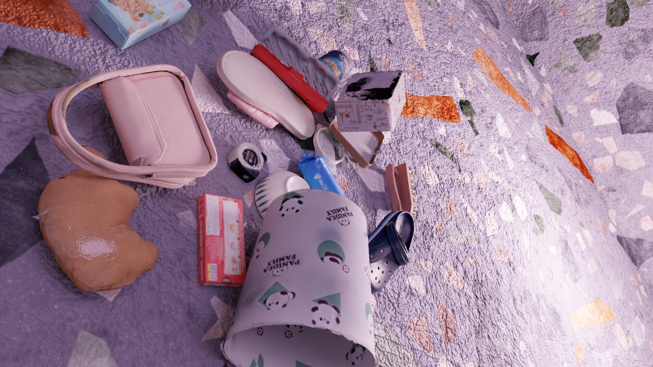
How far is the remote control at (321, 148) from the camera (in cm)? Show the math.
Edge pixels: (316, 127), (335, 176)
Real size across the line of sight ≈ 11.9 cm
Size in pixels = √((335 - 316)² + (176 - 127)²) = 53 px
Focal length ≈ 470 px
Depth = focal length × real size / size in pixels = 470 × 11.9 / 53 = 105.5 cm
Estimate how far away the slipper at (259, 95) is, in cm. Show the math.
Edge pixels: (222, 54), (307, 138)
Real size across the line of sight ≈ 24.7 cm
Size in pixels = √((307 - 222)² + (138 - 54)²) = 120 px
Depth = focal length × real size / size in pixels = 470 × 24.7 / 120 = 96.7 cm
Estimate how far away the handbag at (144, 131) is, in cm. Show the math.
Edge pixels: (48, 131), (209, 131)
Real size across the line of sight ≈ 23.8 cm
Size in pixels = 209 - 48 = 161 px
Depth = focal length × real size / size in pixels = 470 × 23.8 / 161 = 69.5 cm
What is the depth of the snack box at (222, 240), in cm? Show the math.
Edge pixels: (222, 196), (221, 286)
Real size across the line of sight ≈ 15.1 cm
Size in pixels = √((222 - 221)² + (286 - 196)²) = 90 px
Depth = focal length × real size / size in pixels = 470 × 15.1 / 90 = 78.9 cm
